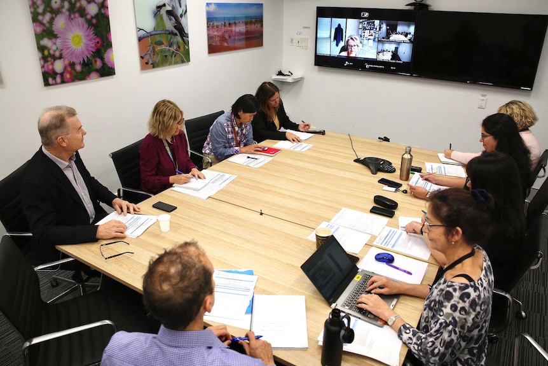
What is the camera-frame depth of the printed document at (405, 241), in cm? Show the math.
Edges: (375, 238), (430, 255)
Actual span parallel to the image plane: about 33.1 cm
Span in pixels = sqrt((430 - 375)^2 + (255 - 238)^2) = 58 px
Focal length: about 390 px
Distance = focal length * actual span / span in pixels = 390 * 33.1 / 58 = 222.6 cm
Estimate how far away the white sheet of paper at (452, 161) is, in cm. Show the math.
Edges: (438, 153), (463, 165)
Actual span parallel to the image plane: about 25.8 cm
Span in pixels = sqrt((463 - 438)^2 + (165 - 153)^2) = 28 px
Distance = focal length * actual span / span in pixels = 390 * 25.8 / 28 = 359.4 cm
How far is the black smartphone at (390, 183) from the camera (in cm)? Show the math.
Edges: (378, 179), (401, 186)
Actual span parallel to the image plane: about 18.3 cm
Span in pixels = sqrt((401 - 378)^2 + (186 - 179)^2) = 24 px
Distance = focal length * actual span / span in pixels = 390 * 18.3 / 24 = 297.4 cm
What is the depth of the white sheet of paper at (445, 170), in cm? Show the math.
Edges: (425, 167), (465, 172)
Actual span parallel to the image plane: about 34.2 cm
Span in pixels = sqrt((465 - 425)^2 + (172 - 167)^2) = 40 px
Distance = focal length * actual span / span in pixels = 390 * 34.2 / 40 = 333.5 cm
